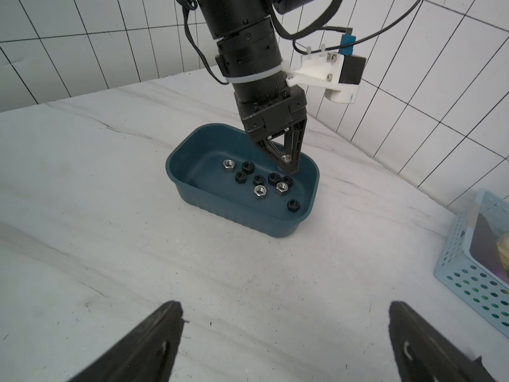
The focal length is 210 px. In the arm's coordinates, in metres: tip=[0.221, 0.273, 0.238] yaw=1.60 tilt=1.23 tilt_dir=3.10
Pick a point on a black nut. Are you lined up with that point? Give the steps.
Black nut: at (273, 177)
Where the gripper would land if lowered vertically: (249, 372)
Error right in the image ≈ 0.013 m
Error up in the image ≈ 0.300 m
Image right, in the arm's axes = (cos(yaw), sin(yaw)) = (cos(1.60), sin(1.60)) = (-0.029, 1.000)
Image up, in the arm's axes = (-sin(yaw), cos(yaw)) = (-1.000, -0.029)
Move = error right × image right + error up × image up = 0.013 × (-0.029, 1.000) + 0.300 × (-1.000, -0.029) = (-0.300, 0.004) m
Target = tip + move = (0.221, 0.273) + (-0.300, 0.004) = (-0.079, 0.277) m
Length of the move = √((-0.300)² + 0.004²) = 0.300 m
Lined up (within 0.02 m)? 0.300 ≥ 0.02, so no
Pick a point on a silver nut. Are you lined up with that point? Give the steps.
Silver nut: at (229, 163)
Where the gripper would land if lowered vertically: (249, 372)
Error right in the image ≈ -0.082 m
Error up in the image ≈ 0.316 m
Image right, in the arm's axes = (cos(yaw), sin(yaw)) = (cos(1.60), sin(1.60)) = (-0.029, 1.000)
Image up, in the arm's axes = (-sin(yaw), cos(yaw)) = (-1.000, -0.029)
Move = error right × image right + error up × image up = -0.082 × (-0.029, 1.000) + 0.316 × (-1.000, -0.029) = (-0.314, -0.091) m
Target = tip + move = (0.221, 0.273) + (-0.314, -0.091) = (-0.093, 0.182) m
Length of the move = √((-0.314)² + (-0.091)²) = 0.327 m
Lined up (within 0.02 m)? 0.327 ≥ 0.02, so no
